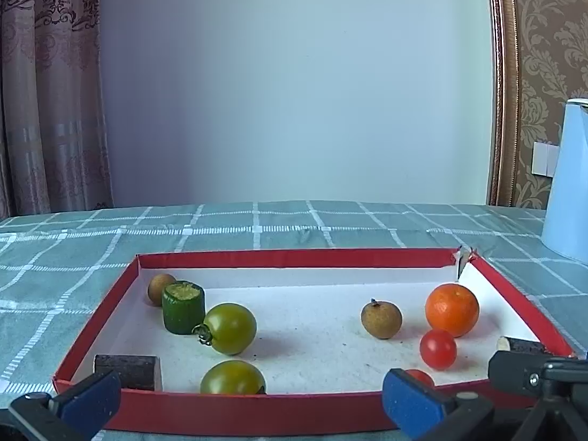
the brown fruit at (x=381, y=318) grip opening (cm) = 3.0
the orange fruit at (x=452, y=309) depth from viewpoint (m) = 0.267
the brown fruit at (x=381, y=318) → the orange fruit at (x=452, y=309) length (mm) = 56
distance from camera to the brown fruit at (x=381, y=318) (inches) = 10.6
